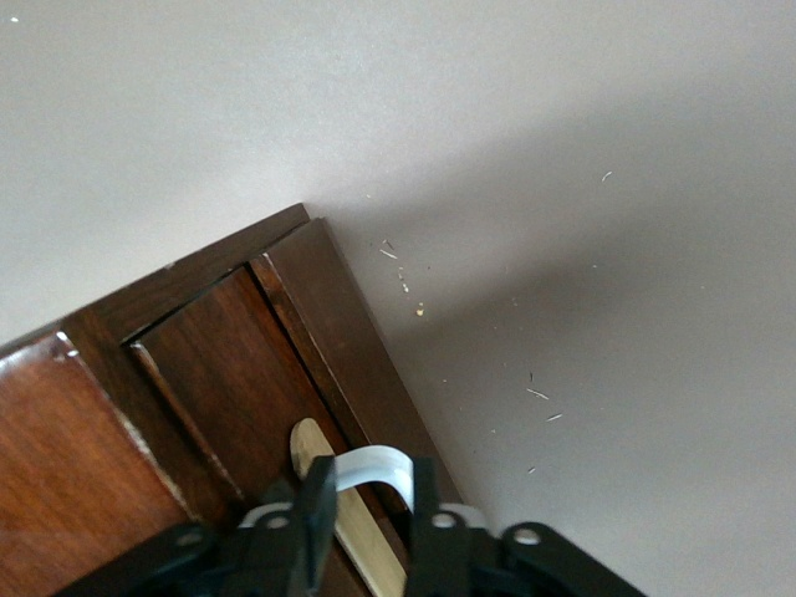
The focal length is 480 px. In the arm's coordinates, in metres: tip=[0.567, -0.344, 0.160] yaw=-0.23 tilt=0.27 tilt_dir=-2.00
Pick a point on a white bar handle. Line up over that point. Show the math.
White bar handle: pixel (373, 469)
Going straight down, the gripper lands at: (374, 470)
Gap right in the picture ≈ 0.000 m
Gap up in the picture ≈ 0.000 m
Picture right, in the arm's axes = (cos(yaw), sin(yaw)) = (cos(-0.23), sin(-0.23)) = (0.974, -0.228)
Picture up, in the arm's axes = (-sin(yaw), cos(yaw)) = (0.228, 0.974)
Move = gap right × picture right + gap up × picture up = 0.000 × (0.974, -0.228) + 0.000 × (0.228, 0.974) = (0.000, 0.000) m
Goal = tip + move = (0.567, -0.344) + (0.000, 0.000) = (0.567, -0.344) m
Length of the move = √(0.000² + 0.000²) = 0.000 m
Lined up before moving (within 0.02 m)? 0.000 < 0.02, so yes
